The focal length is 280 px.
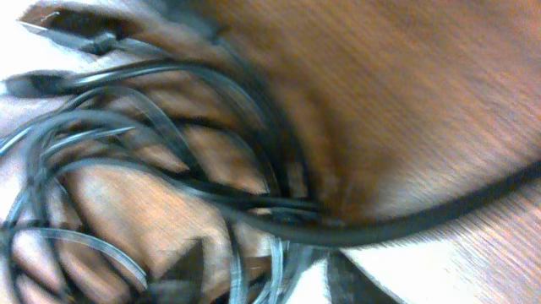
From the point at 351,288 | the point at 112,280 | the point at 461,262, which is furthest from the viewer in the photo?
the point at 112,280

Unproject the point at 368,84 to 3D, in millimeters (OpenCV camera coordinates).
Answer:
(29, -19, 79)

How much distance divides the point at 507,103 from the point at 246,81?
7.3cm

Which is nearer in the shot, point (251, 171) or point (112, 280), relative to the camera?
point (251, 171)

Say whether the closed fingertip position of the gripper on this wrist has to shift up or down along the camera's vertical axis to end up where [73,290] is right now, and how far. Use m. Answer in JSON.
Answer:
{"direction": "down", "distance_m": 0.033}

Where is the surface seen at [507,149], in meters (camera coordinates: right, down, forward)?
(0.067, -0.001, 0.076)

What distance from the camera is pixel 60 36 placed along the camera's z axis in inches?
3.67

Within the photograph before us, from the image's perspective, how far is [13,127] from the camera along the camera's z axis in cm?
10.9

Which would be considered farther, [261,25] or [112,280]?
[112,280]

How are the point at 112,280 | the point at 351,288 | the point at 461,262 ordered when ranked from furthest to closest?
the point at 112,280 → the point at 461,262 → the point at 351,288

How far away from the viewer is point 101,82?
0.093m

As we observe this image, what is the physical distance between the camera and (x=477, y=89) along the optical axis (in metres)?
0.073

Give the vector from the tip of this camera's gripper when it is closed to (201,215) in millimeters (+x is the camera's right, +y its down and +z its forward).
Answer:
(-25, -11, 8)

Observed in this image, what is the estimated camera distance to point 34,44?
9.7cm

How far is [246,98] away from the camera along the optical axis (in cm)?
8.5

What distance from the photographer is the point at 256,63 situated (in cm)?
8.3

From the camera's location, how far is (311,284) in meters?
0.103

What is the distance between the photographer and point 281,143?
3.43 inches

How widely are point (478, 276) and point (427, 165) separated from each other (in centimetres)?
4.3

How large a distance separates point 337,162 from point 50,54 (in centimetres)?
10.7

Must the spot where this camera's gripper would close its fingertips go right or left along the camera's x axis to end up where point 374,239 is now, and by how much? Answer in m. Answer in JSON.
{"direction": "right", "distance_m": 0.036}

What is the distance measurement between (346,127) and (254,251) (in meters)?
0.056

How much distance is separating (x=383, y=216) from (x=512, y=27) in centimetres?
6.1

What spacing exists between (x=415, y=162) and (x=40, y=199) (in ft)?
0.488

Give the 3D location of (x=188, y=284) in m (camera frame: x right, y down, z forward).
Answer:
(-0.022, 0.037, 0.077)

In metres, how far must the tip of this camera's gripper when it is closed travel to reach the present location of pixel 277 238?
0.006
